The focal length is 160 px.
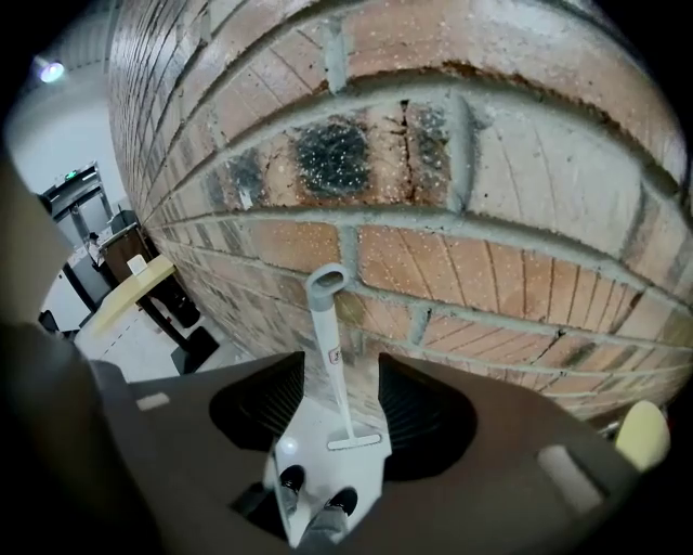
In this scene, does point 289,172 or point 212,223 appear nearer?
point 289,172

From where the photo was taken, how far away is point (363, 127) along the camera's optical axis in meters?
0.06

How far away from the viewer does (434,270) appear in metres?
0.09

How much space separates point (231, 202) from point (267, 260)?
0.07 meters

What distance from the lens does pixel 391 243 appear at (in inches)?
3.72

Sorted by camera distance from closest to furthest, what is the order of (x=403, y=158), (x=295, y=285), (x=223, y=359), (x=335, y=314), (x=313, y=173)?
(x=403, y=158) → (x=313, y=173) → (x=335, y=314) → (x=295, y=285) → (x=223, y=359)

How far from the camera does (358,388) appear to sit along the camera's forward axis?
0.990 feet

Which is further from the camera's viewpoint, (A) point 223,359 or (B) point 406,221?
(A) point 223,359

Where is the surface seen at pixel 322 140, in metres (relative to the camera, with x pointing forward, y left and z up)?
(0.073, 0.013, 0.073)

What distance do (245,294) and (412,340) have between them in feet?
0.89

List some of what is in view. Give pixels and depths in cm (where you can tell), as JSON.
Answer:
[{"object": "brick wall", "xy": [487, 163]}, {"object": "leaning broom", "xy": [326, 331], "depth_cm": 14.2}]

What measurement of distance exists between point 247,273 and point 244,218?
94mm

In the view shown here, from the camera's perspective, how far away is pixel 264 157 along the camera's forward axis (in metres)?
0.09

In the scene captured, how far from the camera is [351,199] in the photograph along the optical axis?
3.48 inches

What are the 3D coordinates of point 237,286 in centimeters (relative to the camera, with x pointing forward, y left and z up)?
(26.2, 19.5, -2.1)

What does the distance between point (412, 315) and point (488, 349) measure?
0.08 meters

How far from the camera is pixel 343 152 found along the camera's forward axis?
0.241ft

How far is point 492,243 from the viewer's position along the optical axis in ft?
0.22
